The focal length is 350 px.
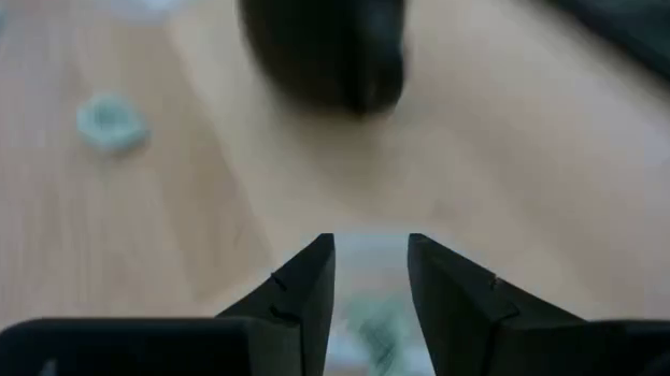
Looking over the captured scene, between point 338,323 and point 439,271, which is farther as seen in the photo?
point 338,323

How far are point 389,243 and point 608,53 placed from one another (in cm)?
25.0

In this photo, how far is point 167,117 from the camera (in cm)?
25.7

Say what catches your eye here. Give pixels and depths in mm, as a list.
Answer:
- packet (373, 328): 181 mm

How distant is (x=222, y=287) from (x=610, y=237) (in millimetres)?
228

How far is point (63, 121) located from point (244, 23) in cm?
16.5

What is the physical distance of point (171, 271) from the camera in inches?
7.80

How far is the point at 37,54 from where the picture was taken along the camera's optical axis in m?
0.294

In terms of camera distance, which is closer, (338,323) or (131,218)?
(338,323)

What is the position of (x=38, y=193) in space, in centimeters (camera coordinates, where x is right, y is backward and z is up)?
(-19.4, -22.5, -0.4)

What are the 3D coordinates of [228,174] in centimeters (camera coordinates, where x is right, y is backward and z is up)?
(-7.1, -23.1, 0.9)

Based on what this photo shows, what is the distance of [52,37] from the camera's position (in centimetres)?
30.6

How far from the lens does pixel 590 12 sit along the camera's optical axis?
288mm

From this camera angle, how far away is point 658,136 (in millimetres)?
241

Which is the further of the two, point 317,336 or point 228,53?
point 228,53

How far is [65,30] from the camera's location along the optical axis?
12.20 inches

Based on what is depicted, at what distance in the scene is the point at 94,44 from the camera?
0.986 feet

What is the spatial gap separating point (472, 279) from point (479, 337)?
0.042 feet
